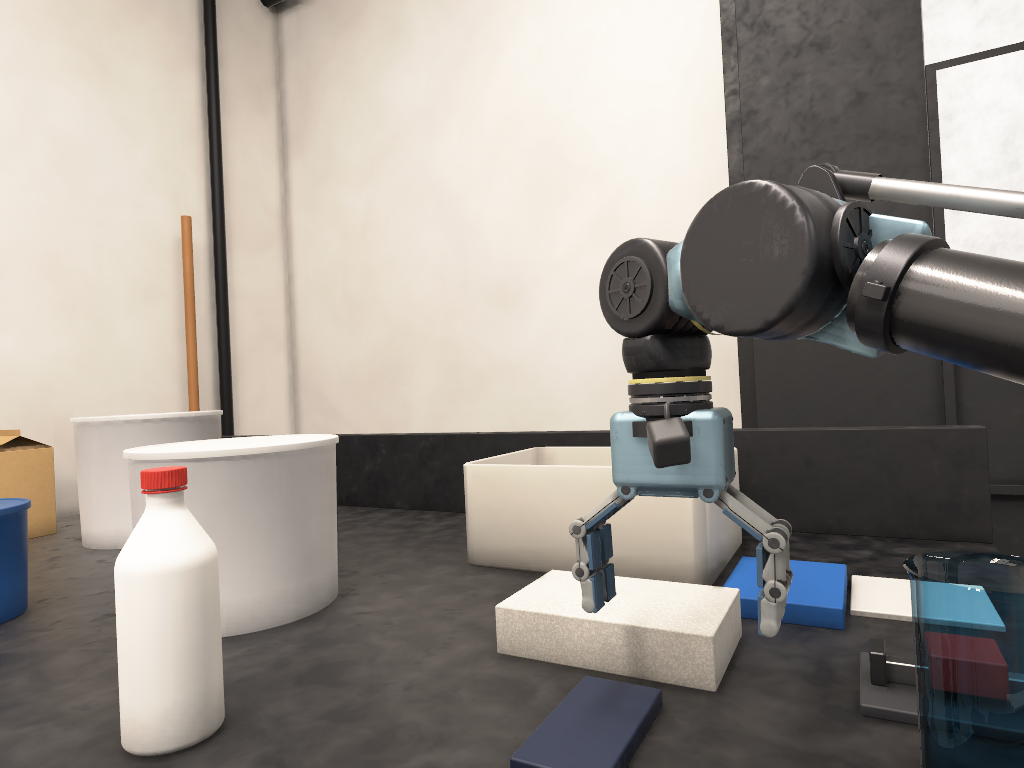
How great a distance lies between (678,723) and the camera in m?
0.505

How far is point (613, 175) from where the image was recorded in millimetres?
1749

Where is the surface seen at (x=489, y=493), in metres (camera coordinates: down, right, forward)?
(0.168, -0.034, 0.973)

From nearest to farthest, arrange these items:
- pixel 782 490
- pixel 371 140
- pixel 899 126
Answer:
pixel 782 490
pixel 899 126
pixel 371 140

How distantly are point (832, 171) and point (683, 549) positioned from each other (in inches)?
20.74

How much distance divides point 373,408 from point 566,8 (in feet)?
4.468

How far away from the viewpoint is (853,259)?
36.8 cm

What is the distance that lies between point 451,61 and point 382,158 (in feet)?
1.249

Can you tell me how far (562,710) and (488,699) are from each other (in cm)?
8.4

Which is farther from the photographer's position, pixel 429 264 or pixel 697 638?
pixel 429 264

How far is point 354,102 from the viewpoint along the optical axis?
7.199 ft

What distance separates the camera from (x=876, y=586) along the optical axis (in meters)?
0.784

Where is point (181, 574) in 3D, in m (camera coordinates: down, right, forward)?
(0.150, -0.261, 0.502)

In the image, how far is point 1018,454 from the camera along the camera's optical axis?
1.255 metres

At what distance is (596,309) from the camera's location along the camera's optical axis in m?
1.777

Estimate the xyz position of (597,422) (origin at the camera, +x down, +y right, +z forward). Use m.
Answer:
(0.108, 0.240, 1.780)

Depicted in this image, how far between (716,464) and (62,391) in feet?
5.924

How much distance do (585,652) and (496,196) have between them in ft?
5.120

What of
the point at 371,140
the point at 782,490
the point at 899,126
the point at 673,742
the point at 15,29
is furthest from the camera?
the point at 371,140

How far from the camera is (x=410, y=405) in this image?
6.872ft

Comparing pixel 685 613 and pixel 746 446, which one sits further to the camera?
pixel 746 446

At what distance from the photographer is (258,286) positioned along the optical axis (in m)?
2.240

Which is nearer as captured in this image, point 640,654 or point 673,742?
point 673,742
